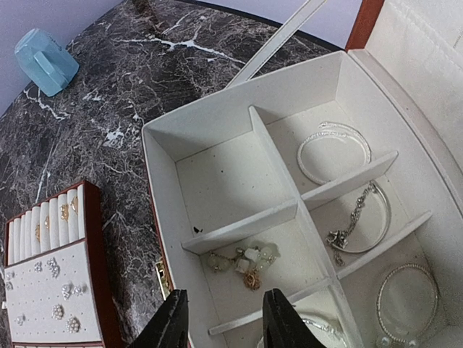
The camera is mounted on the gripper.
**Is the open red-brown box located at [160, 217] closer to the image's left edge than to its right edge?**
yes

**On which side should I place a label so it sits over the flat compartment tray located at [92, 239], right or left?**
left

